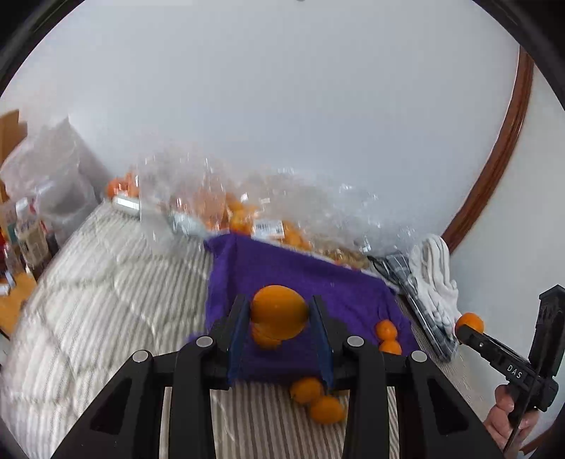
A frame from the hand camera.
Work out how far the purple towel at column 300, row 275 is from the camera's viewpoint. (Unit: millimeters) 367 mm
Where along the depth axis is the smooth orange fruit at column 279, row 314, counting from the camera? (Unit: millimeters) 114 mm
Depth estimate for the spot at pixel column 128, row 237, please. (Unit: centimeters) 26.6 cm
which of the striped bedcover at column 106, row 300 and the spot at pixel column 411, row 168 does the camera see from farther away the spot at pixel column 411, row 168
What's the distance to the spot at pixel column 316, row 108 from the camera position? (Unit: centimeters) 36.3 cm
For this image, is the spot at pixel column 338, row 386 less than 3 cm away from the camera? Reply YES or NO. NO
